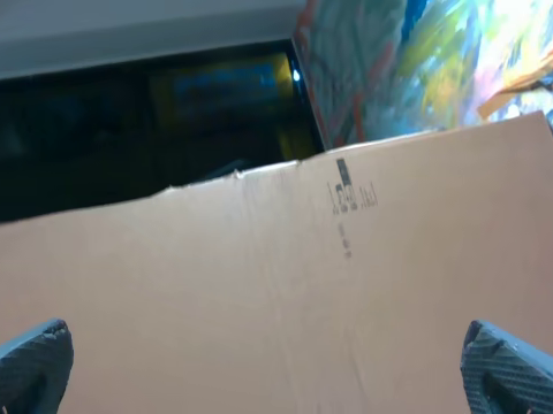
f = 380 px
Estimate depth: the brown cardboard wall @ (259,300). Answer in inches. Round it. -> 31 in
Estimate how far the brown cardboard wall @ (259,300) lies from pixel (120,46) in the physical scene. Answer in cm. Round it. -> 247 cm
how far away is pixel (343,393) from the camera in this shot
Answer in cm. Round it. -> 78 cm
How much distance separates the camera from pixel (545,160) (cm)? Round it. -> 96 cm
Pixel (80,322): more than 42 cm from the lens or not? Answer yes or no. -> yes
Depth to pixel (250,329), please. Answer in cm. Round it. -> 78 cm
